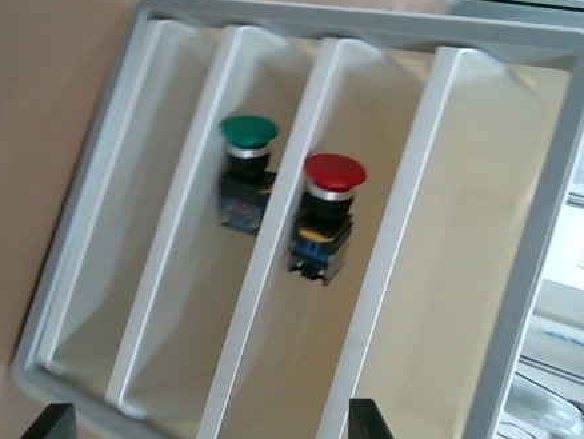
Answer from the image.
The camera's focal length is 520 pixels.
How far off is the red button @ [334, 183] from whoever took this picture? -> about 30.9 cm
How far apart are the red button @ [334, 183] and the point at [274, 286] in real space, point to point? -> about 7.1 cm
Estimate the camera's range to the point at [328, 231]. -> about 32.1 cm
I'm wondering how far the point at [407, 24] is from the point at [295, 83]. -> about 11.3 cm
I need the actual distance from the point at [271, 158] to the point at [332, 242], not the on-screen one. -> about 8.7 cm
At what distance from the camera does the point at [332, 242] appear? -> about 32.3 cm
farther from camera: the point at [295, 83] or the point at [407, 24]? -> the point at [295, 83]
